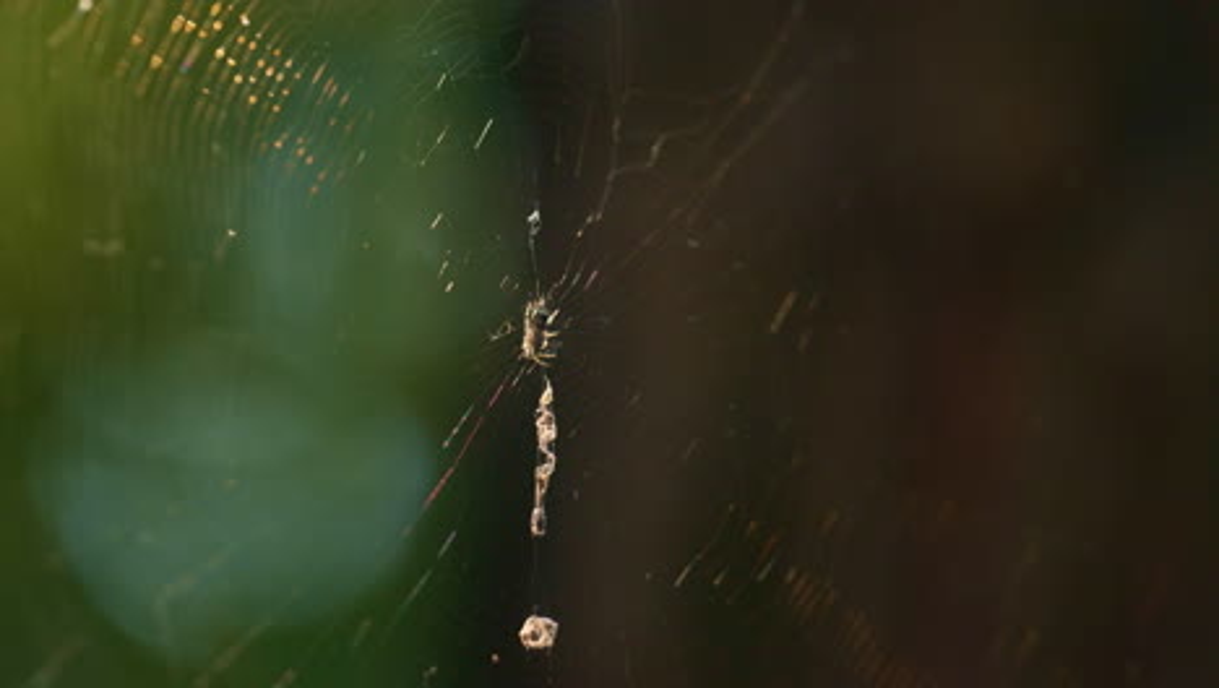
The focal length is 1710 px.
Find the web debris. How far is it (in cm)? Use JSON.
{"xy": [543, 459], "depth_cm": 21.0}
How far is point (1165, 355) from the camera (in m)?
0.204
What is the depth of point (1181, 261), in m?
0.202
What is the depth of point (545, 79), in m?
0.217
